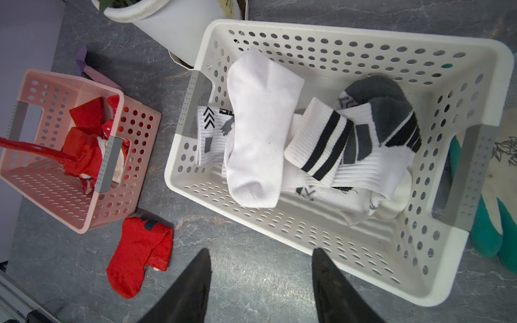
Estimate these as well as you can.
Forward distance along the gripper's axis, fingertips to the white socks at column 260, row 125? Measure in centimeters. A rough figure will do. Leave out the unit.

14

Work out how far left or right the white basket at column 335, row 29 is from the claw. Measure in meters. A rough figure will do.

right: 0.07

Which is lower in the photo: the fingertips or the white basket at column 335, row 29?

The fingertips.

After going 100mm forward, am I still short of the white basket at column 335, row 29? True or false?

True.

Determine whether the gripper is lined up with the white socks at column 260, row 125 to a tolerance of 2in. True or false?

True.

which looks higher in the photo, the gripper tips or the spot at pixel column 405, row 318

The gripper tips.

